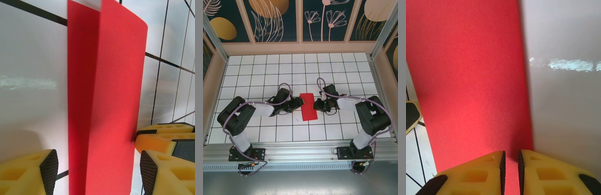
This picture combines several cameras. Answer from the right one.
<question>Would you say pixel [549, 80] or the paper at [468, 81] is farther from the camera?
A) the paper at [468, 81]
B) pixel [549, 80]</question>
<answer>A) the paper at [468, 81]</answer>
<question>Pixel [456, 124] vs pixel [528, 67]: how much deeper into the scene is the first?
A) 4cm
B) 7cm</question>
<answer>A) 4cm</answer>
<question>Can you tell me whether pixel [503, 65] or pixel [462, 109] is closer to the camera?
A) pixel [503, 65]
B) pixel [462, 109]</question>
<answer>A) pixel [503, 65]</answer>
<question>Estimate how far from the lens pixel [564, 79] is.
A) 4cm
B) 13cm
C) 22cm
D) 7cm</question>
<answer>D) 7cm</answer>
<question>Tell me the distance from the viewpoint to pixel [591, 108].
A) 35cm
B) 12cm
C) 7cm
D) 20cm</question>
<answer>C) 7cm</answer>
